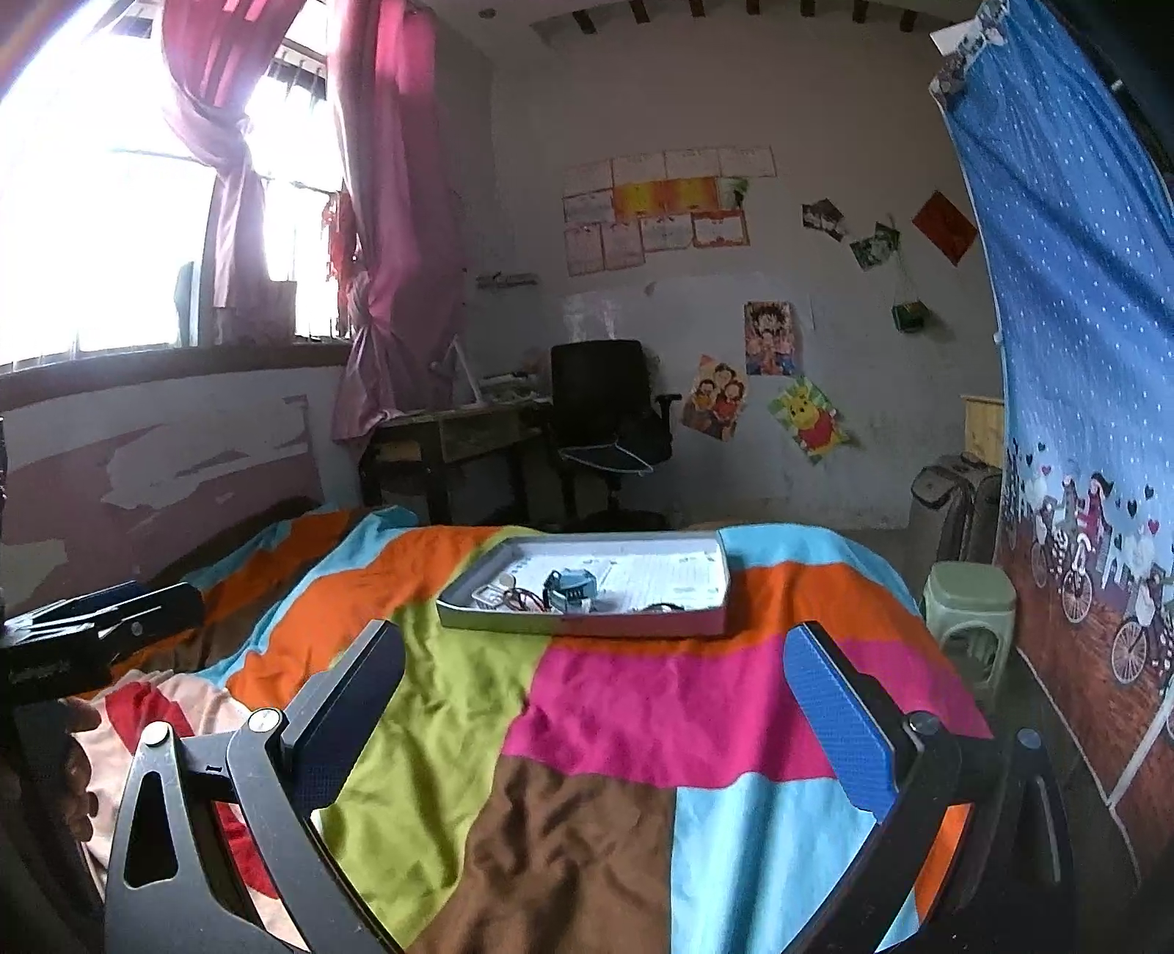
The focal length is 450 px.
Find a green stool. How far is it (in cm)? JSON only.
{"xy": [968, 597], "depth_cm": 72.2}
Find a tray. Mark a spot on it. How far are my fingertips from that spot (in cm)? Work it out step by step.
Where the fingertips would meet: at (593, 620), depth ≈ 12.9 cm
Tray: at (637, 571), depth ≈ 63.6 cm
Ahead = object depth - fingertip depth = 63.6 - 12.9 = 50.7 cm
Right of the fingertips ≈ 6.7 cm
Down from the fingertips ≈ 7.1 cm
Distance = sqrt(ahead^2 + right^2 + down^2) = sqrt(50.7^2 + 6.7^2 + 7.1^2) = 51.6 cm
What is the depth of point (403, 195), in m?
1.387
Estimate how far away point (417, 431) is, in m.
1.299
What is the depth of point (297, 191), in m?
1.077
